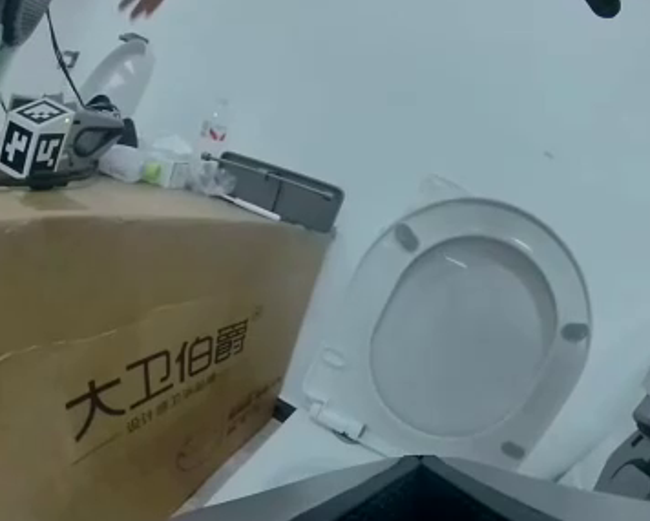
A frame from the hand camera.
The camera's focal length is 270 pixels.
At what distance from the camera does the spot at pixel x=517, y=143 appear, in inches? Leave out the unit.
21.1
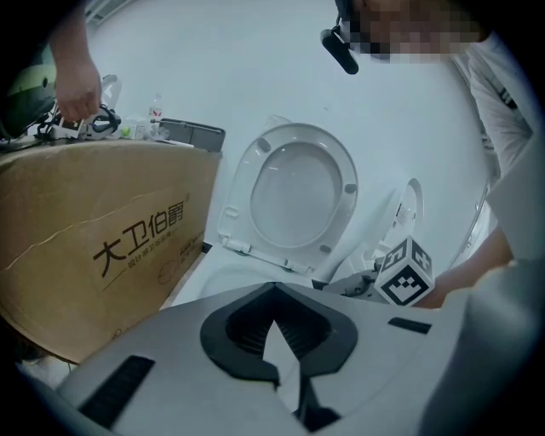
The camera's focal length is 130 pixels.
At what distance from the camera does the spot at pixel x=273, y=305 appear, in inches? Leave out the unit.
3.9
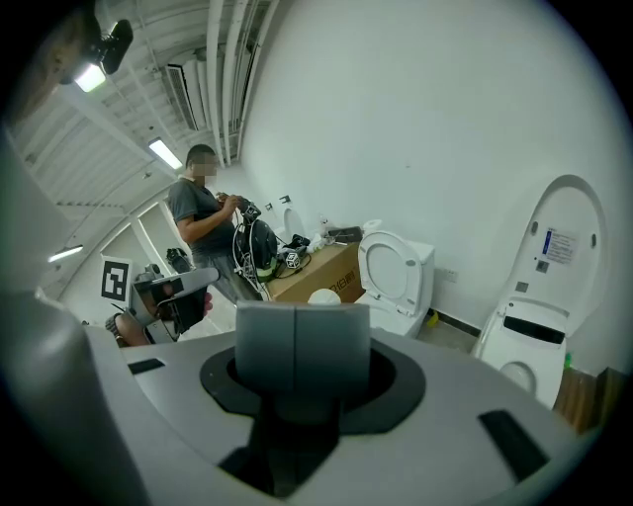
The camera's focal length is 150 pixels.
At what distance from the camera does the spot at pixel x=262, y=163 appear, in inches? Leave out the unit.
80.5
